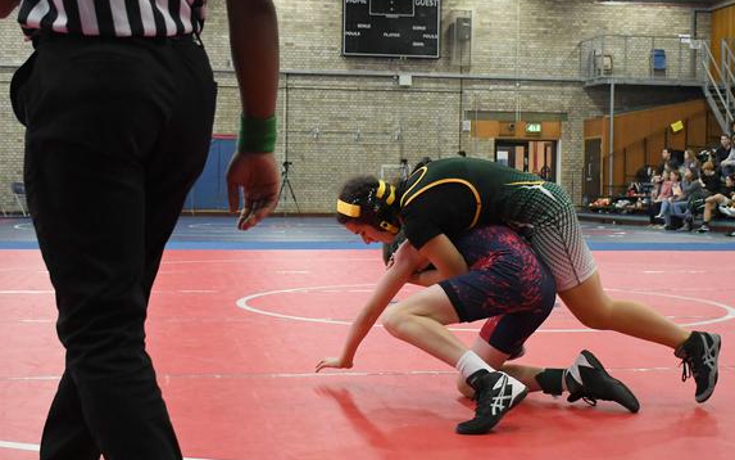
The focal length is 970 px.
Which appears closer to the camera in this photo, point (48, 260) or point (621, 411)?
point (48, 260)

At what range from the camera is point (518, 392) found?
11.2 ft

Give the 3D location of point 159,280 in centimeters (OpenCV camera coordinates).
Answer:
(-182, 44, 853)

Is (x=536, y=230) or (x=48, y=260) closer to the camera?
(x=48, y=260)

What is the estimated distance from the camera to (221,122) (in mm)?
25430

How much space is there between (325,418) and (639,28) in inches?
1008

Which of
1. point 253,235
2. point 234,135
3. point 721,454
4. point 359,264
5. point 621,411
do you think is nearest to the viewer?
point 721,454

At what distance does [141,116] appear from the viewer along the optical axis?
1.63m

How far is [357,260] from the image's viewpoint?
37.0ft

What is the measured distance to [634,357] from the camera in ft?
16.1

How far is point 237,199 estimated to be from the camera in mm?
2005

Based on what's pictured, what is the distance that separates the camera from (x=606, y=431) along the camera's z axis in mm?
3428

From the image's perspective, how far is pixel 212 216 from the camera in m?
24.8

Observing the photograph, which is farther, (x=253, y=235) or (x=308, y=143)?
(x=308, y=143)

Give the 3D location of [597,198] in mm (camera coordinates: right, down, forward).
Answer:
(6319, -866, 26668)

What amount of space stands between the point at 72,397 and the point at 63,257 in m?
0.54

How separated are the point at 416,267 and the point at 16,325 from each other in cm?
291

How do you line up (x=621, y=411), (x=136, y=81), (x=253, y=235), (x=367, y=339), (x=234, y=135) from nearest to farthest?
(x=136, y=81) < (x=621, y=411) < (x=367, y=339) < (x=253, y=235) < (x=234, y=135)

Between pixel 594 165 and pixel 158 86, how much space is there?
2617 centimetres

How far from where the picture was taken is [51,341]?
5256 mm

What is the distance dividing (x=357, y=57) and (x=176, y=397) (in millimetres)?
22730

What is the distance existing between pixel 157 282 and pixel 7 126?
59.4 ft

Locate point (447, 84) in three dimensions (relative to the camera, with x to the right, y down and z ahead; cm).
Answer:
(217, -397, 2637)
